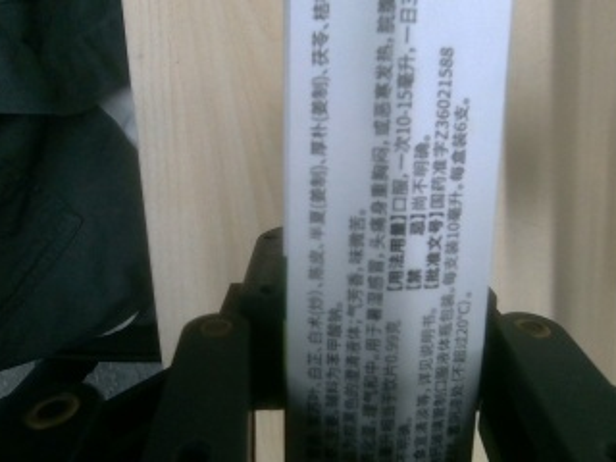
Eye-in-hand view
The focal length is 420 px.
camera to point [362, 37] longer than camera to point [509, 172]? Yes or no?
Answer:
No.
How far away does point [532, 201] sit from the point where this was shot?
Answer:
The depth is 0.182 metres.
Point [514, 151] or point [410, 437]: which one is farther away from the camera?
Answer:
Point [514, 151] is further.
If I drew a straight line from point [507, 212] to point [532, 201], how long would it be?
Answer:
0.012 metres
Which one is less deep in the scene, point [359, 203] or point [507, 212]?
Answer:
The closer one is point [359, 203].
